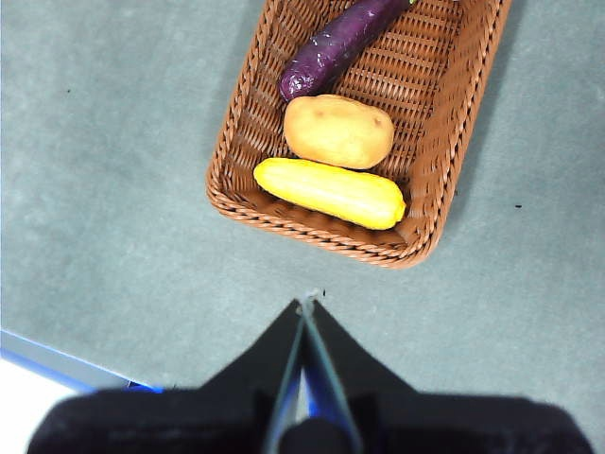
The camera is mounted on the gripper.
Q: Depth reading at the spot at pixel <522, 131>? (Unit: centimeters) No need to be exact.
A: about 39 cm
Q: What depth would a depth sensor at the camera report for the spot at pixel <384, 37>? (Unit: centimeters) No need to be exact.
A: about 41 cm
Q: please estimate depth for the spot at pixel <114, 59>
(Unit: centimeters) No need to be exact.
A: about 45 cm
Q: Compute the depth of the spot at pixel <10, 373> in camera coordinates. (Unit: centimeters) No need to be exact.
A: about 43 cm
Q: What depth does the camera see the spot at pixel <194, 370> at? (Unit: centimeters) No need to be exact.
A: about 40 cm
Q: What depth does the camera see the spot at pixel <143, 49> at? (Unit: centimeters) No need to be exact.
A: about 45 cm
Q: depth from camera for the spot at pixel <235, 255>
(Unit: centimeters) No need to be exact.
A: about 41 cm
